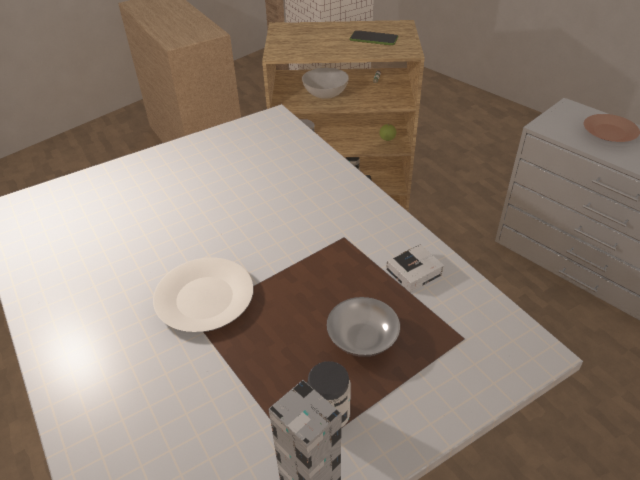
### Checking: how far is the spot at pixel 381,337 from the box at pixel 415,267?
Options: 17.5 cm | 26.1 cm | 39.0 cm
17.5 cm

### Need depth of the spot at pixel 349,387 from the camera.
Options: 50.4 cm | 87.2 cm
87.2 cm

### How far does the camera sit from the box at pixel 415,267?
Options: 113.9 cm | 163.7 cm | 79.2 cm
113.9 cm

### Depth of the bowl at pixel 363,326 from the viewer?
Options: 106.1 cm | 63.1 cm
106.1 cm

### In this image, which is closer: the spot at pixel 493,180 or the plate at pixel 203,294?
Options: the spot at pixel 493,180 | the plate at pixel 203,294
the plate at pixel 203,294

### Which of the spot at pixel 264,218 and the spot at pixel 381,337 is at the greater distance from the camera?
Options: the spot at pixel 381,337 | the spot at pixel 264,218
the spot at pixel 264,218

### which one is more distant the spot at pixel 317,382 or the spot at pixel 367,346
Options: the spot at pixel 367,346 | the spot at pixel 317,382
the spot at pixel 367,346

### Camera distance of the spot at pixel 233,267?
Options: 59.1 cm | 452.2 cm | 116.5 cm | 229.5 cm
116.5 cm

